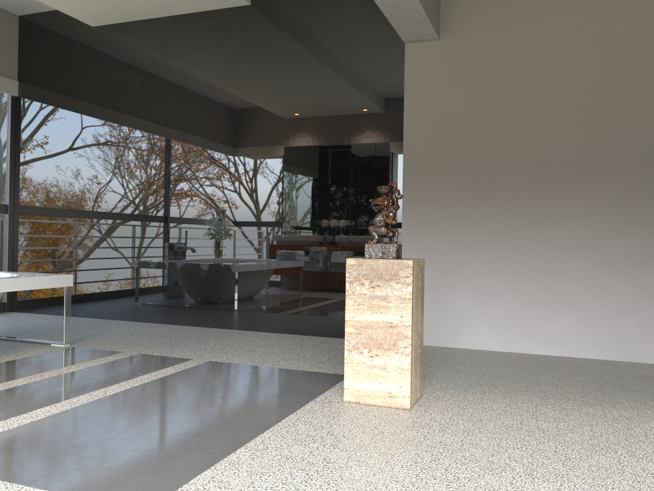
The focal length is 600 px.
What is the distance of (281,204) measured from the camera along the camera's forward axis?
4961 mm

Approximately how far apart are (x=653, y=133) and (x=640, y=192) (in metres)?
0.40

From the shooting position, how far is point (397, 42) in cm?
462

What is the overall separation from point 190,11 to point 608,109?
353 centimetres

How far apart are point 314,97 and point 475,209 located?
1.58 metres

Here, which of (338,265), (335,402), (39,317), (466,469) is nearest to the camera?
(466,469)

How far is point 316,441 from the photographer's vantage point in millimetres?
2323

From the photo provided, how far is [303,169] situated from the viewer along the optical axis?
193 inches

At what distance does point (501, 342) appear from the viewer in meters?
4.35

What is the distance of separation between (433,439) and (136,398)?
4.70 ft

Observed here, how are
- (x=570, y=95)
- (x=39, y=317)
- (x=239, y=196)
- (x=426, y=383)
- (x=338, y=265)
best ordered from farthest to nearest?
(x=39, y=317), (x=239, y=196), (x=338, y=265), (x=570, y=95), (x=426, y=383)

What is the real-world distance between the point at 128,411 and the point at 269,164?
2759 millimetres

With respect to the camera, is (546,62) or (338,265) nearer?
(546,62)

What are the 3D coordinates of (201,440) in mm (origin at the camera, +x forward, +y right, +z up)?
(2309, -486, -752)

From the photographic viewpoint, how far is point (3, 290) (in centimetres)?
369

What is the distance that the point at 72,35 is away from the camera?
5.74 m

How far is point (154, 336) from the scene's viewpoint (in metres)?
4.69

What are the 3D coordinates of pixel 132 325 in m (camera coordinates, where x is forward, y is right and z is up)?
(5.23, -1.71, -0.71)

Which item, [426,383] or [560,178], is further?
[560,178]

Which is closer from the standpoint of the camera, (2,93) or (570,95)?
(570,95)

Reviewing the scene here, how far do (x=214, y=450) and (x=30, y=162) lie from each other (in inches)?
188

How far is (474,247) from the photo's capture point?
4414mm
